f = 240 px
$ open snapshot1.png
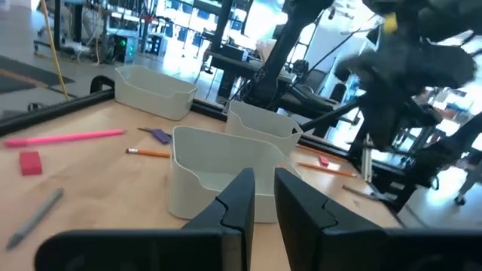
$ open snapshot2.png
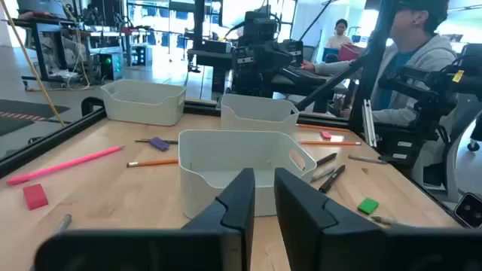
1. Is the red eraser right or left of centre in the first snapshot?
left
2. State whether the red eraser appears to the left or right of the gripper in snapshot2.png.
left
